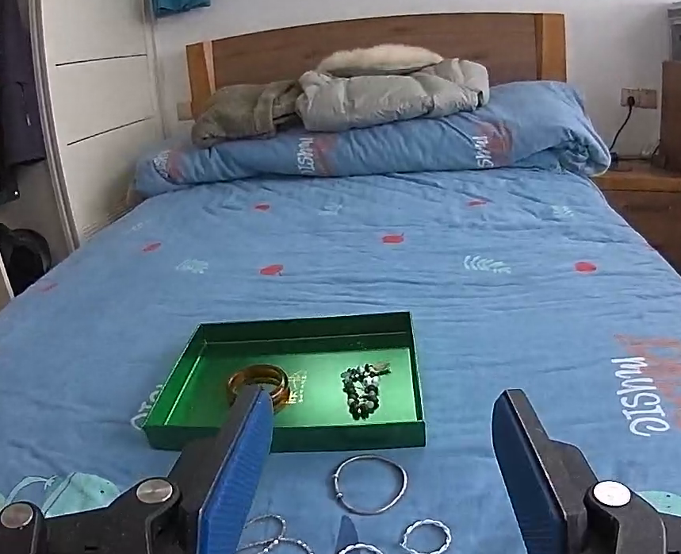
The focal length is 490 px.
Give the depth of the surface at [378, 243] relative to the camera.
Close to 97.8 cm.

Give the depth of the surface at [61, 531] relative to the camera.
Close to 7.1 cm.

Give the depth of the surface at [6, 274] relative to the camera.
Close to 145.3 cm.

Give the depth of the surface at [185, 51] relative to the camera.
Close to 196.5 cm.

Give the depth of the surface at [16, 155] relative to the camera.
Close to 133.0 cm.

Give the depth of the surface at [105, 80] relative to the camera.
Close to 170.8 cm.

